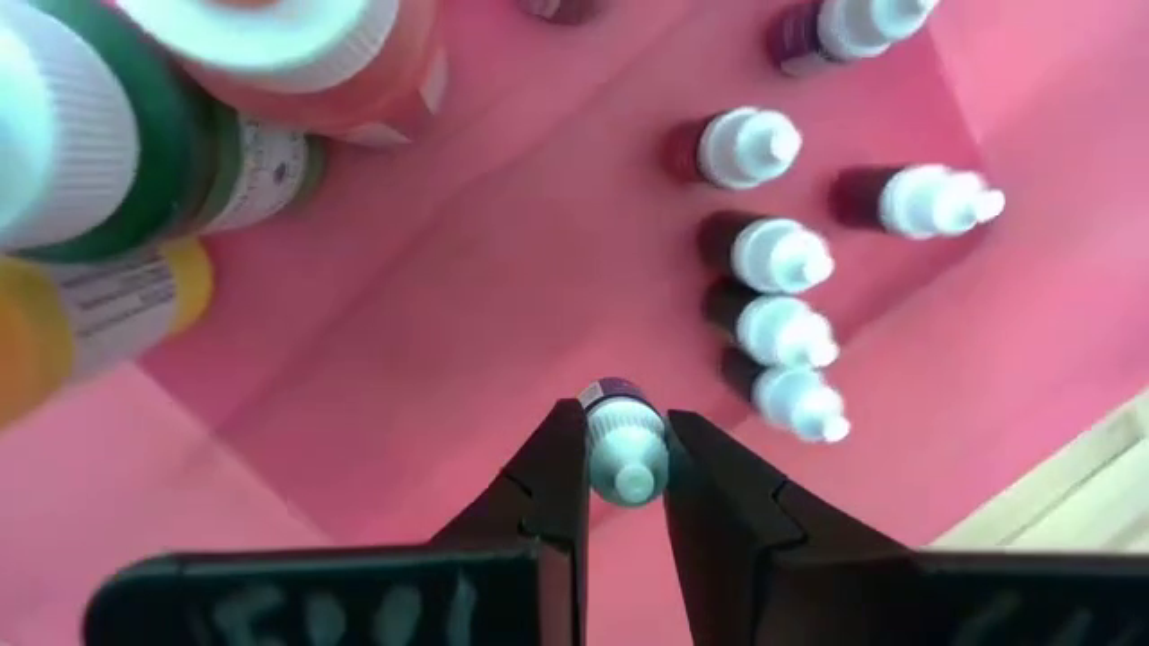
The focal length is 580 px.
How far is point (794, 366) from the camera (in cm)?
14.1
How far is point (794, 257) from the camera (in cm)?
13.0
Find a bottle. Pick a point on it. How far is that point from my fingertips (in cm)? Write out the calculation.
Where the fingertips would meet: at (633, 430), depth ≈ 11.0 cm
Bottle: at (763, 250), depth ≈ 13.5 cm
Ahead = object depth - fingertip depth = 13.5 - 11.0 = 2.5 cm
Right of the fingertips ≈ 3.3 cm
Down from the fingertips ≈ -3.7 cm
Distance = √(ahead² + right² + down²) = √(2.5² + 3.3² + (-3.7)²) = 5.6 cm
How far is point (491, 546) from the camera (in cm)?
3.7
